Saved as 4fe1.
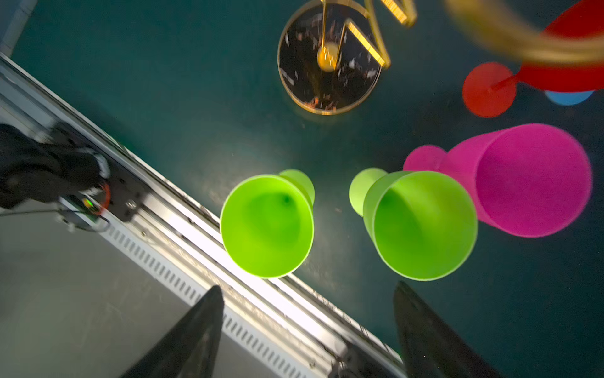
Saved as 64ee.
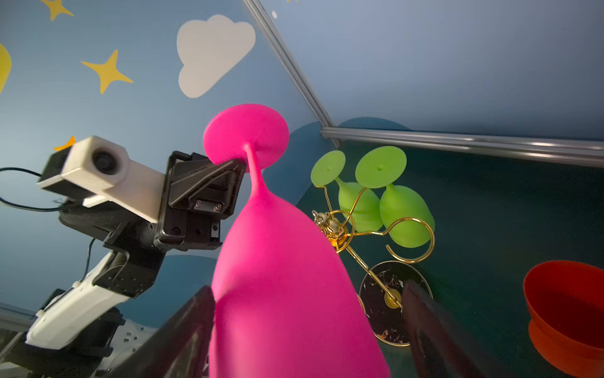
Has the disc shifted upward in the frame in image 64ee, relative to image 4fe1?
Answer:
no
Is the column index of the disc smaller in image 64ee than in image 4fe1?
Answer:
yes
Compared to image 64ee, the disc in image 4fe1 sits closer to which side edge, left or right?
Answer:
right
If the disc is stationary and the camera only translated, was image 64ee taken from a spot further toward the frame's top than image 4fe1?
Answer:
yes
